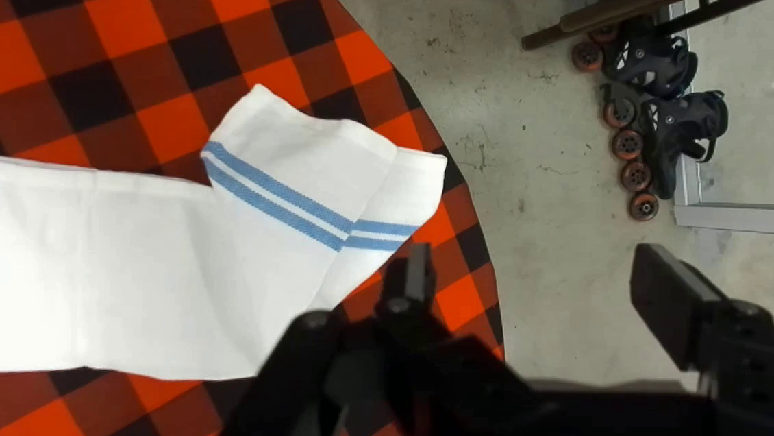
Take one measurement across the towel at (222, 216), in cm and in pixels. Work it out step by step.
Actual size ≈ 19.2 cm
Endpoints: (222, 121), (222, 378)
Size in pixels = 378 - 121 = 257 px
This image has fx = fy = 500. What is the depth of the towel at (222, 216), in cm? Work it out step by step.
Distance = focal length · actual size / size in pixels = 500 · 19.2 / 257 = 37.4 cm
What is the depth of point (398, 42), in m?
1.201
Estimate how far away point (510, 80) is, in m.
1.319
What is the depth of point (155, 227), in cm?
36.0
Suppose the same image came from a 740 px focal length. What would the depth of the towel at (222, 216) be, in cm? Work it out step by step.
Distance = focal length · actual size / size in pixels = 740 · 19.2 / 257 = 55.3 cm
